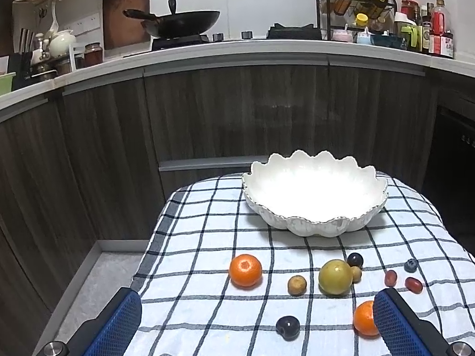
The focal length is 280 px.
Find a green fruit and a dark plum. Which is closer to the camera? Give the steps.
Green fruit: at (335, 277), depth ~ 35.1 cm
Dark plum: at (288, 328), depth ~ 30.3 cm
Depths: 30.3 < 35.1
Closer to the camera: dark plum
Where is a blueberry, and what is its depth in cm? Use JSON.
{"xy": [411, 265], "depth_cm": 38.4}
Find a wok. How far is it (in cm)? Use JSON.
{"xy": [173, 22], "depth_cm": 82.9}
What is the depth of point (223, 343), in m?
0.304
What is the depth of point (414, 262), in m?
0.382
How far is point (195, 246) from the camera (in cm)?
46.3
